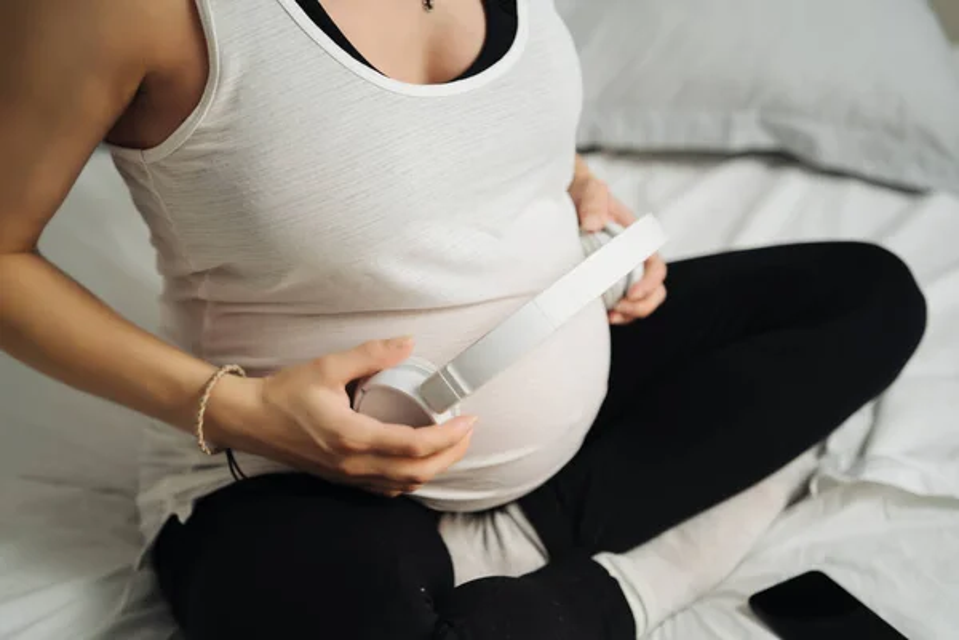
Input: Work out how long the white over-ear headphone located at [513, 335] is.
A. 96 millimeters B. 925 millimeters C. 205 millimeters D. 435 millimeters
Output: C
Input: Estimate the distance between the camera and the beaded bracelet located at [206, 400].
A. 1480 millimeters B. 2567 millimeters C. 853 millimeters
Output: C
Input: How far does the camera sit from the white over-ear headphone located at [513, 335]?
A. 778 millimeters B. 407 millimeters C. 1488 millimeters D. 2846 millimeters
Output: A
